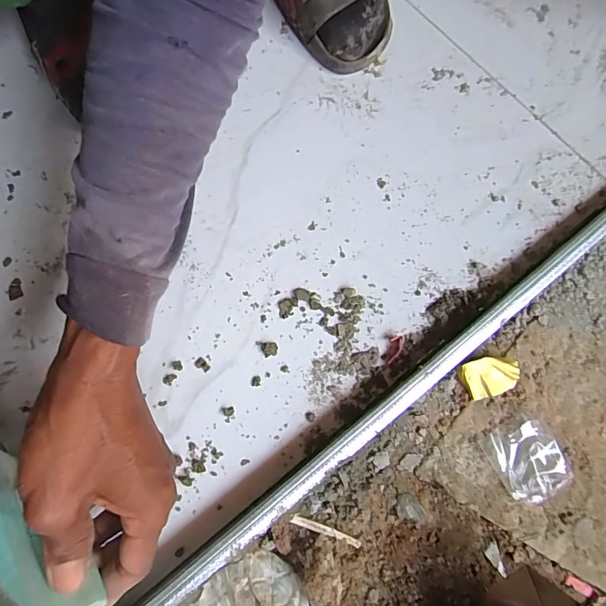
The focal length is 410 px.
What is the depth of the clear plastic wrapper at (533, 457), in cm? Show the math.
Edges: (497, 429), (539, 504)
Physical size ≈ 8.0 cm
Size in pixels = √((539 - 497)² + (504 - 429)²) = 86 px
Distance = focal length × physical size / size in pixels = 410 × 8.0 / 86 = 38.1 cm
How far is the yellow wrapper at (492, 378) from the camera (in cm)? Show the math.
Edges: (459, 377), (520, 377)
Physical size ≈ 6.0 cm
Size in pixels = 520 - 459 = 61 px
Distance = focal length × physical size / size in pixels = 410 × 6.0 / 61 = 40.3 cm
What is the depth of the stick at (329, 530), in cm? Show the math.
Edges: (291, 517), (361, 544)
Physical size ≈ 6.7 cm
Size in pixels = √((361 - 291)² + (544 - 517)²) = 75 px
Distance = focal length × physical size / size in pixels = 410 × 6.7 / 75 = 36.6 cm
